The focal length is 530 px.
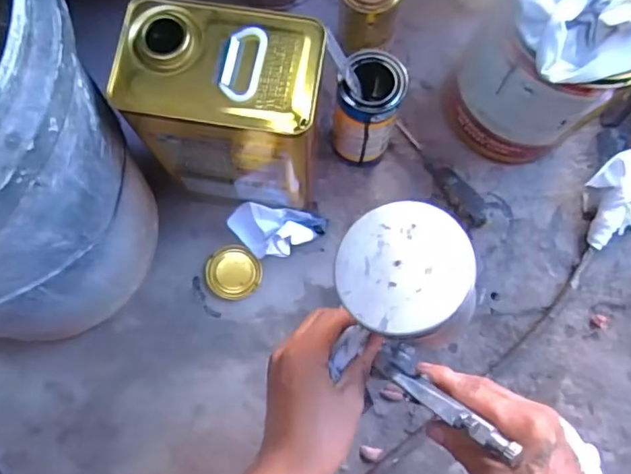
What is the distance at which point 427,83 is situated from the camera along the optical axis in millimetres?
706

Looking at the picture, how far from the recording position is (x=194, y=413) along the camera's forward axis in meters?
0.60

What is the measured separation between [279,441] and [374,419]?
0.895ft

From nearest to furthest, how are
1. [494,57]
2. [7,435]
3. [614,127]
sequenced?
[494,57], [7,435], [614,127]

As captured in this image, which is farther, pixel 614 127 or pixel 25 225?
pixel 614 127

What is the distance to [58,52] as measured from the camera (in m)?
0.33

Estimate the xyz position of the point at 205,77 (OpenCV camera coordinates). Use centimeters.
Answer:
(-8.9, -12.8, 43.1)

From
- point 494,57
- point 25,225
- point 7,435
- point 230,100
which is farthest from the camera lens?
point 7,435

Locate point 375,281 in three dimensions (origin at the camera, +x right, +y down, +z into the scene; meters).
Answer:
(0.034, 0.026, 0.308)

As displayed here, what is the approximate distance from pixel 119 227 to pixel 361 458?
14.77 inches

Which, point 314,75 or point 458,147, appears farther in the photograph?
point 458,147

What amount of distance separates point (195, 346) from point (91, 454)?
168mm

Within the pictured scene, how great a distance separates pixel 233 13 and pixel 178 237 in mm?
290

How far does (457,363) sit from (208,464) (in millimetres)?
313

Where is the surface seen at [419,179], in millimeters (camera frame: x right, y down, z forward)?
(128, -70, 667)

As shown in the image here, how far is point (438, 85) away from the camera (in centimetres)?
70.2

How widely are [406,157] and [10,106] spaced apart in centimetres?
47.6

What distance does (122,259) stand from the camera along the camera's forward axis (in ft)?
1.82

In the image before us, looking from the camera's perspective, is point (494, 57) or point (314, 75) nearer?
point (314, 75)

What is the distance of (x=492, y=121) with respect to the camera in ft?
1.92

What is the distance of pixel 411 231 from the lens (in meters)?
0.31

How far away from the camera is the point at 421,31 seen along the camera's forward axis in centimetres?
69.9

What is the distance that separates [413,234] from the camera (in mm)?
310
